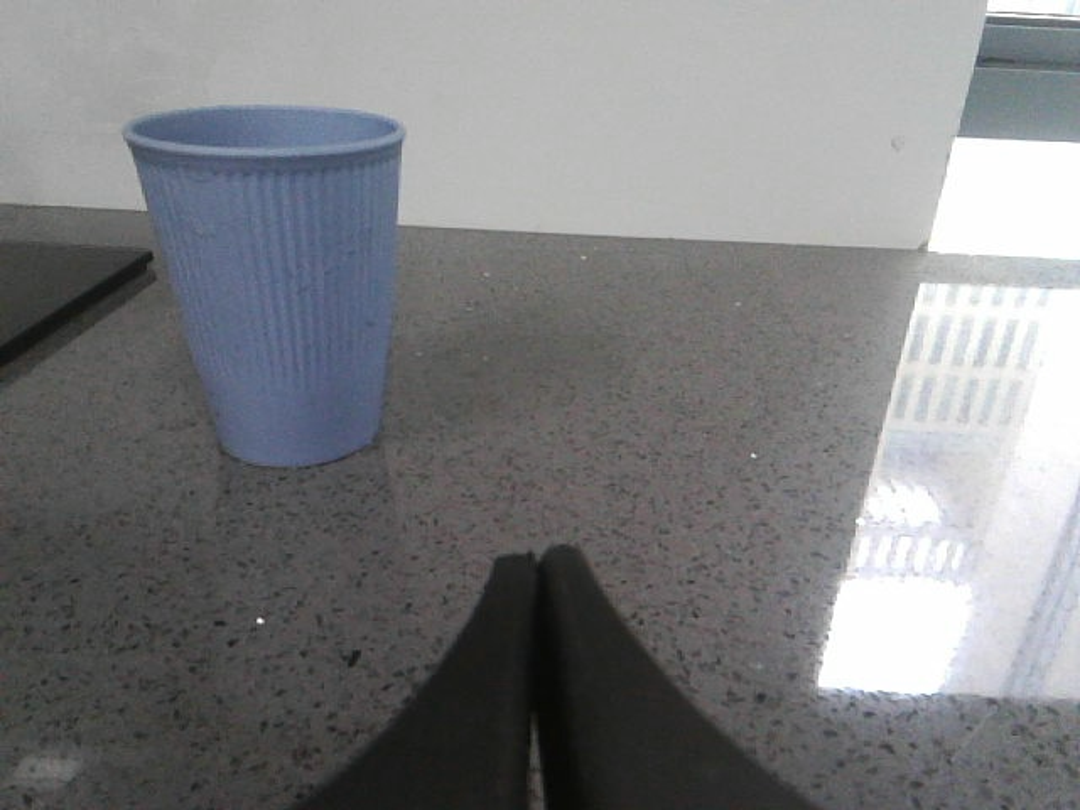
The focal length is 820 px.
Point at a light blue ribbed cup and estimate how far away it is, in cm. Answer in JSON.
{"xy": [269, 279], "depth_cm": 24.1}
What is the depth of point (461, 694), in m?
0.071
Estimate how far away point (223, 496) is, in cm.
26.5
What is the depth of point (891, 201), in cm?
53.8
